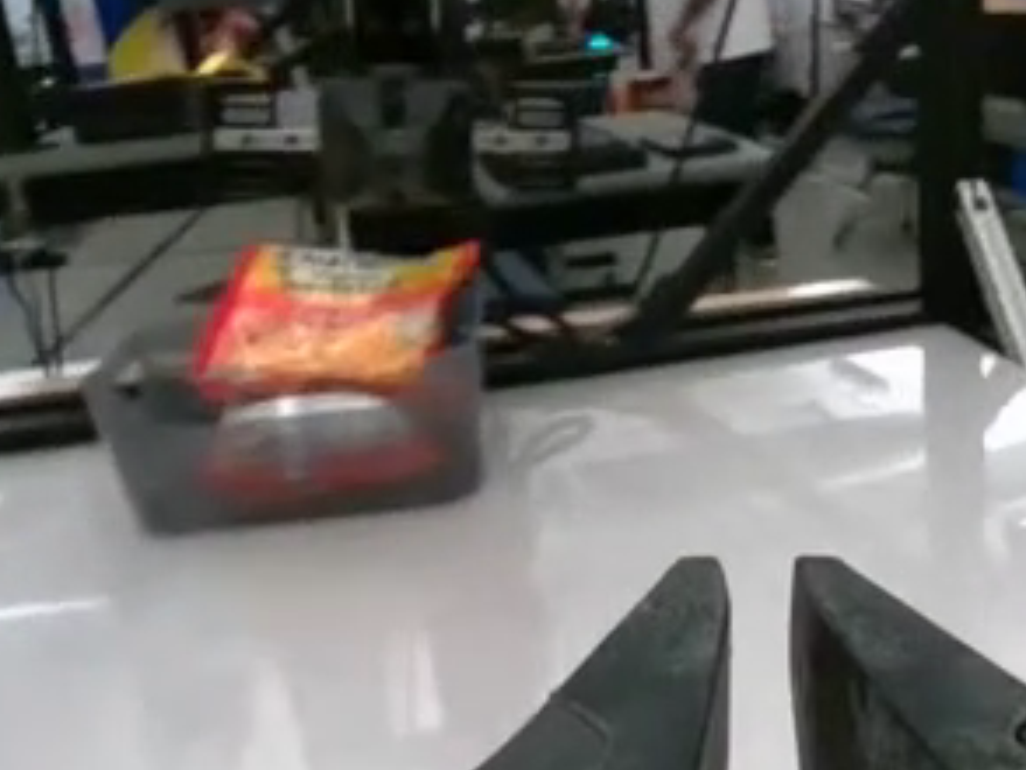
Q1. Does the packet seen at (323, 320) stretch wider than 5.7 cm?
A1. Yes.

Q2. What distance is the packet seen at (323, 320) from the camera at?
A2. 24.2 in.

